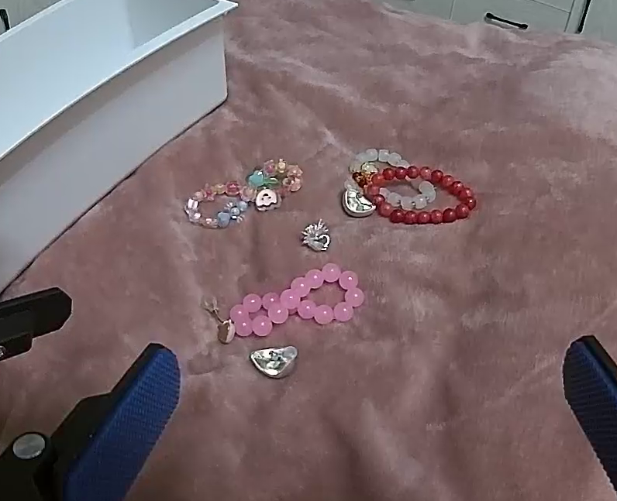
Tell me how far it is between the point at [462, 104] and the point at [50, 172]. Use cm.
34.0 centimeters

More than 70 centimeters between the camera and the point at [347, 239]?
No

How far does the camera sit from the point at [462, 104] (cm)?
39.4 centimeters

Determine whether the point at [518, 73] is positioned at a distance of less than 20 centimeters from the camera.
No

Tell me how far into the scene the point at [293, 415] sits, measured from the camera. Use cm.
23.9 centimeters

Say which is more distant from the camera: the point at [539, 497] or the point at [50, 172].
The point at [50, 172]

